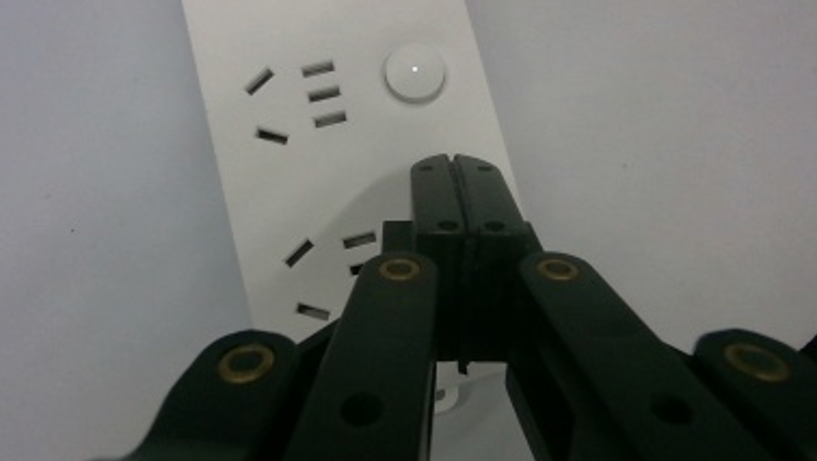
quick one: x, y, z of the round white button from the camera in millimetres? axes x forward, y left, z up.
[116, 1, 36]
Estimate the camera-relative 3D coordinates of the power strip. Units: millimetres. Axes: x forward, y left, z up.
[117, 22, 24]
